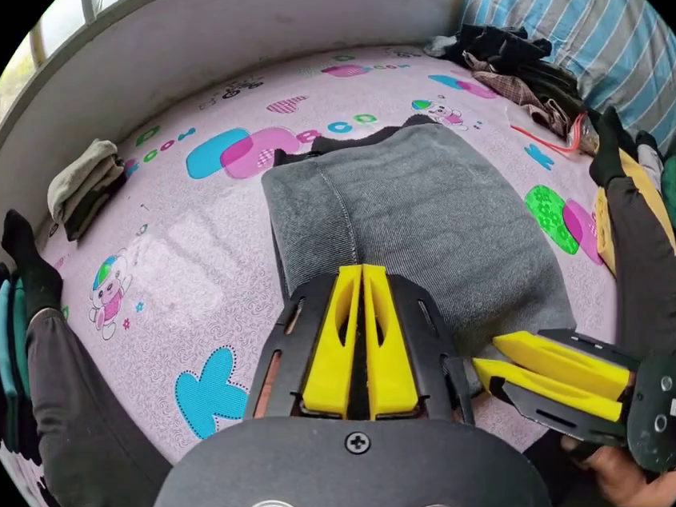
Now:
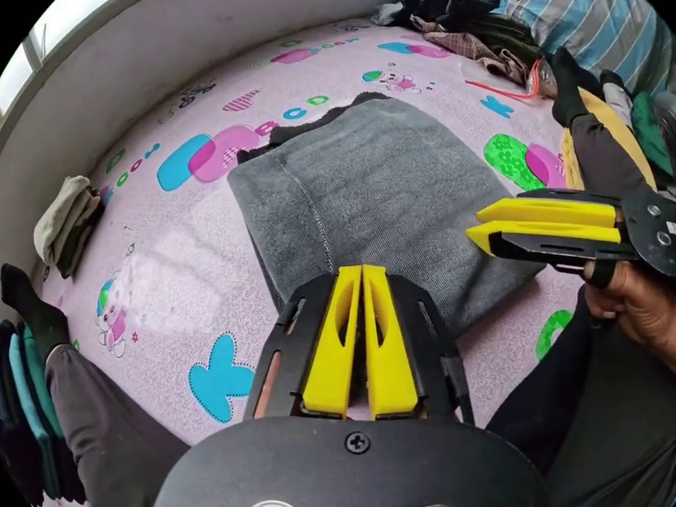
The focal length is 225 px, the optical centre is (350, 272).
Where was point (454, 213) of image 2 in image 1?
[500, 262]
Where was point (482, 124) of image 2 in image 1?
[524, 172]
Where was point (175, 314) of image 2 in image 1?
[175, 311]
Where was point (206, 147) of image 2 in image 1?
[242, 142]
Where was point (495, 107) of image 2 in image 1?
[537, 157]
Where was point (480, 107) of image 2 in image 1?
[523, 154]
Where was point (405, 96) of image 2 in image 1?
[454, 130]
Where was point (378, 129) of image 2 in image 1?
[429, 160]
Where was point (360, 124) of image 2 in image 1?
[409, 150]
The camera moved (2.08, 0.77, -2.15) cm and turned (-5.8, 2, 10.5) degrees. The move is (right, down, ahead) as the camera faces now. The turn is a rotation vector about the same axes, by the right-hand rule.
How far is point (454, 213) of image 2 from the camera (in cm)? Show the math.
Match in image 1: (500, 262)
Lens distortion: too large to triangulate
Depth ≈ 18.9 cm
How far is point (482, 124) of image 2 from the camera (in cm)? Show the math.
Match in image 1: (524, 172)
Lens distortion: too large to triangulate
Depth ≈ 31.9 cm
